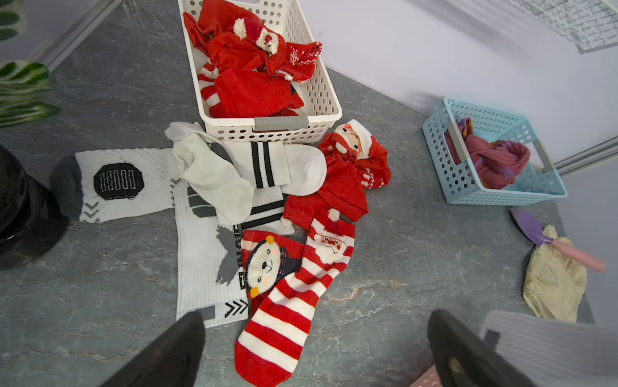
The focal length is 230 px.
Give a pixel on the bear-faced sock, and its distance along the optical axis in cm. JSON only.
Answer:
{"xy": [267, 265], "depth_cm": 30.5}

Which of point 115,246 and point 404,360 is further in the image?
point 404,360

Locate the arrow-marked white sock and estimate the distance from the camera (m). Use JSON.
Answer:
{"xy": [203, 268], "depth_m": 0.297}

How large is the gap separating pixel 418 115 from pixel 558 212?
465 millimetres

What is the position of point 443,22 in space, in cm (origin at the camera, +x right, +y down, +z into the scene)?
(26.3, -31.4, 45.3)

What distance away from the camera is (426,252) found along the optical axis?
1.396 ft

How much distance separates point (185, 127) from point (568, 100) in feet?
2.66

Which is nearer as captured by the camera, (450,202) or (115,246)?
(115,246)

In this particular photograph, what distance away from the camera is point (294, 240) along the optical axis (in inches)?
13.89

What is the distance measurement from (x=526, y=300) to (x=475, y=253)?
0.433 feet

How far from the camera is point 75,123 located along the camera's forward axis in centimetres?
31.7

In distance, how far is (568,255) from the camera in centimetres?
52.6

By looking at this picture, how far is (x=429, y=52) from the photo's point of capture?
1.643 feet

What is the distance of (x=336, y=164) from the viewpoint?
1.227ft

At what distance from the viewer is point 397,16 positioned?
0.46 metres

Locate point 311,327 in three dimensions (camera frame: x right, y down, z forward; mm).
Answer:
(3, 171, 317)

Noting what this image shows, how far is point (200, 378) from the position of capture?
26.2 centimetres

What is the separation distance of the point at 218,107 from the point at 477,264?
55.0 centimetres
